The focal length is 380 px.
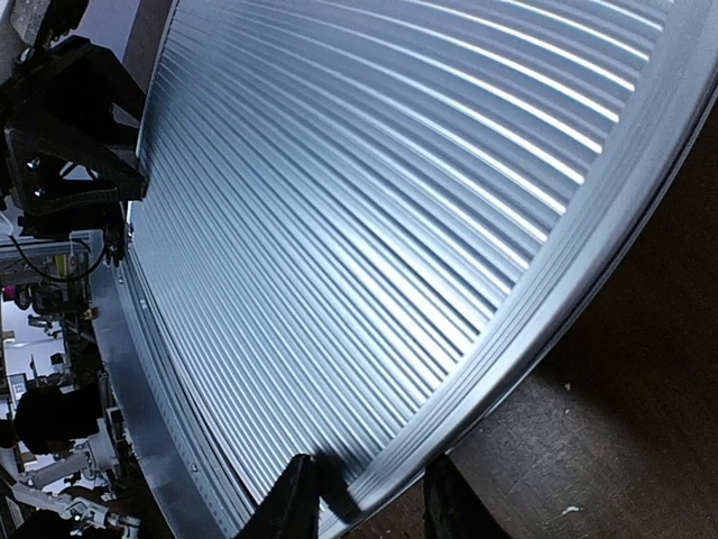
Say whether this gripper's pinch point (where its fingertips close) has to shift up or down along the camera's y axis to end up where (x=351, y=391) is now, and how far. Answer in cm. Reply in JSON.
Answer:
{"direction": "up", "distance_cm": 2.9}

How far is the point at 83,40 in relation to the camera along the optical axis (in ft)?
0.526

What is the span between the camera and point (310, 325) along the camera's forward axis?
0.084m

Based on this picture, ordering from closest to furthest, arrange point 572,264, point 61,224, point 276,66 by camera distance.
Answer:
point 572,264
point 276,66
point 61,224

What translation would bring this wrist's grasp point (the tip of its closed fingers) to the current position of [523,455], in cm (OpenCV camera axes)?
(5.4, 1.1, 2.1)

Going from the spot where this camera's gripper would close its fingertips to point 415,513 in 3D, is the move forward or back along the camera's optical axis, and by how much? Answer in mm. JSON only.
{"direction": "forward", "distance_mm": 57}

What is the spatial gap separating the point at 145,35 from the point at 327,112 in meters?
0.469

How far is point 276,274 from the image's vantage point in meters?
0.091

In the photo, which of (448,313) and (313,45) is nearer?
(448,313)

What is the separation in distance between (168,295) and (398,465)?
114 mm

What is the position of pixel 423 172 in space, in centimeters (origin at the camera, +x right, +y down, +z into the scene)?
(1.0, -1.6, 6.4)

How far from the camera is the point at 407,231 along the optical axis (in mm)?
66

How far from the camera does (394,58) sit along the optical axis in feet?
0.223

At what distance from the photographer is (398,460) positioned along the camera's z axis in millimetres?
69

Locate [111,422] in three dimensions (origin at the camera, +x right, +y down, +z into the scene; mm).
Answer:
(-586, 360, 696)

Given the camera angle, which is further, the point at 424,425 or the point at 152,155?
the point at 152,155

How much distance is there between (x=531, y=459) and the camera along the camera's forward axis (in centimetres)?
11.2

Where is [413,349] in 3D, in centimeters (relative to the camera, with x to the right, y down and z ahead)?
(0.9, 1.5, 6.6)

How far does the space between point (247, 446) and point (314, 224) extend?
0.076 meters

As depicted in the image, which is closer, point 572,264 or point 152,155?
point 572,264

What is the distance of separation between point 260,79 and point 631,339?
0.419ft

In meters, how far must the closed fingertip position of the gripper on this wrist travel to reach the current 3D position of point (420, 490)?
0.073

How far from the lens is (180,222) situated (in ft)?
0.426

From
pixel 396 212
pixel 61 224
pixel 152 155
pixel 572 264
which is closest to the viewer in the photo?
pixel 572 264

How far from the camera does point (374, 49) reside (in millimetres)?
71

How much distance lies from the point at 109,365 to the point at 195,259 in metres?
0.794

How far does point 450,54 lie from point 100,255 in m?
0.621
